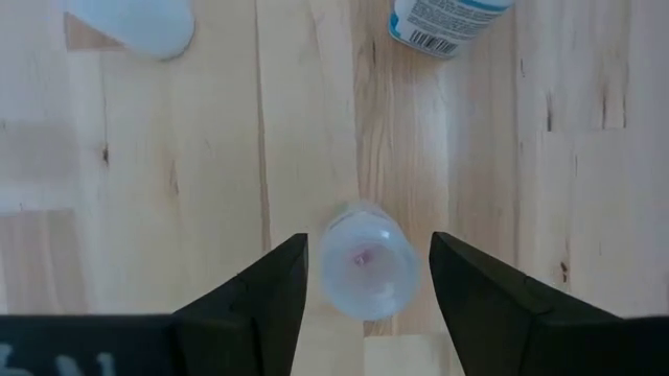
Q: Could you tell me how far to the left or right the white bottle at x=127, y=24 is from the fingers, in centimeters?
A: 8 centimeters to the left
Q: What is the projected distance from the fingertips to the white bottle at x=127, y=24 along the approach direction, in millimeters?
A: about 35 millimeters
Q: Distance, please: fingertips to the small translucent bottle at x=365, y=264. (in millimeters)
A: about 6 millimeters
